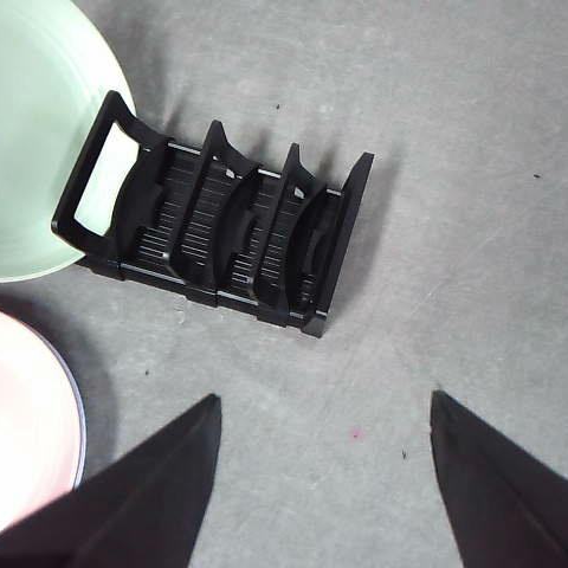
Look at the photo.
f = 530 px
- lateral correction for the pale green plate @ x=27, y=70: Left.
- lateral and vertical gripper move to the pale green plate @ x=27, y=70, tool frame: Left by 20.4 centimeters, up by 7.5 centimeters.
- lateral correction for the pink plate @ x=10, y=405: Left.
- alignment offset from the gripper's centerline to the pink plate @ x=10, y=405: Left by 21.8 centimeters, down by 14.1 centimeters.
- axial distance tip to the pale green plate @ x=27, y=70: 29.2 centimeters.
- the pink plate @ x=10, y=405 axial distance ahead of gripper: 21.0 centimeters.
